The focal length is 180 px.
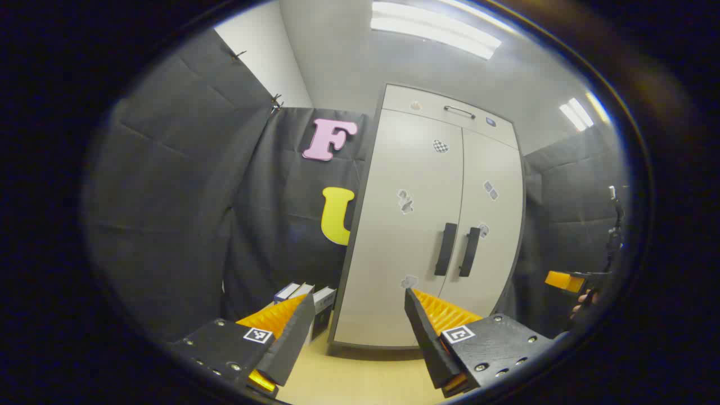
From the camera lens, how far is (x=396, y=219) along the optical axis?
1.486ft

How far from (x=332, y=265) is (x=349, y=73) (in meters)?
2.589

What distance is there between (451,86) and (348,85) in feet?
4.794

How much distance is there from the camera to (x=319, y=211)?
0.936 meters

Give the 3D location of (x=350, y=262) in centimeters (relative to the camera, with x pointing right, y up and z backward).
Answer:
(-2.3, -16.9, -44.5)

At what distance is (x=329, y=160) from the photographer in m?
1.002

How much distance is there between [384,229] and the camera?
45.1 cm

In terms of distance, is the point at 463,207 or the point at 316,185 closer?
the point at 463,207

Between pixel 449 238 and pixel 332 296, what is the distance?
0.511 m

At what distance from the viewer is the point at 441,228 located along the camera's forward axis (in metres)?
0.452

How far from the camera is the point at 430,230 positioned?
0.450 metres

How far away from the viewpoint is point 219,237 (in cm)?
76.8

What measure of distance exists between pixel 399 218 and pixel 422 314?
0.362m

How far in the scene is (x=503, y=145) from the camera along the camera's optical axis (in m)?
0.467

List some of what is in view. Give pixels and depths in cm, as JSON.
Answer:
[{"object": "shoe cabinet", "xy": [433, 225], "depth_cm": 45.2}]

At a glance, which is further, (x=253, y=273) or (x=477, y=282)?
(x=253, y=273)

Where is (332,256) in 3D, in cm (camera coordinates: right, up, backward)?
(-14.2, -30.4, -90.0)

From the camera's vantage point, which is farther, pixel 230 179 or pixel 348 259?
pixel 230 179
